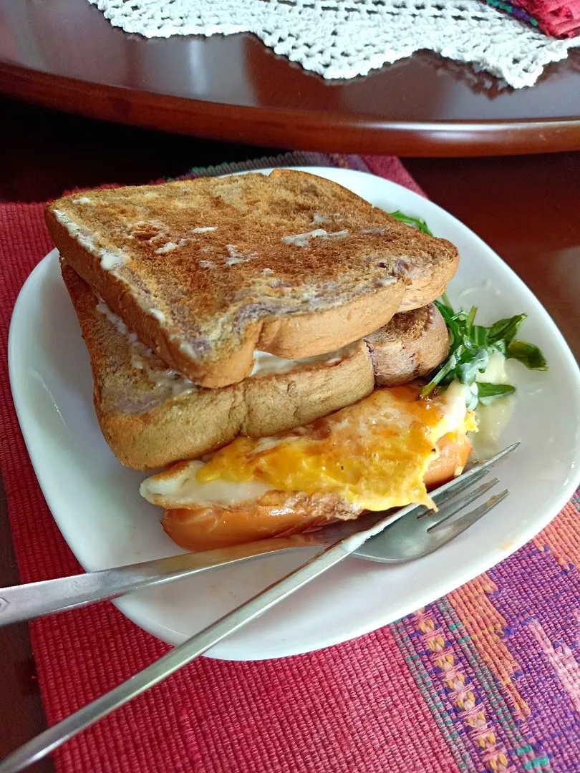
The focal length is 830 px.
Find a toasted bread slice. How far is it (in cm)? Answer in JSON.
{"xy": [248, 266], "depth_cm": 24.6}
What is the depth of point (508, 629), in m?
0.23
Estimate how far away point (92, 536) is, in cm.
22.3
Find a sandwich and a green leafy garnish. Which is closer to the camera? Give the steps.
Sandwich: pixel (271, 351), depth ≈ 23.4 cm
Green leafy garnish: pixel (480, 353), depth ≈ 25.8 cm
Depths: 23.4 < 25.8
Closer: sandwich
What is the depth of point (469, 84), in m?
0.35
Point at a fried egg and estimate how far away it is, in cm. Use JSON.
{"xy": [335, 456], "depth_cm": 23.0}
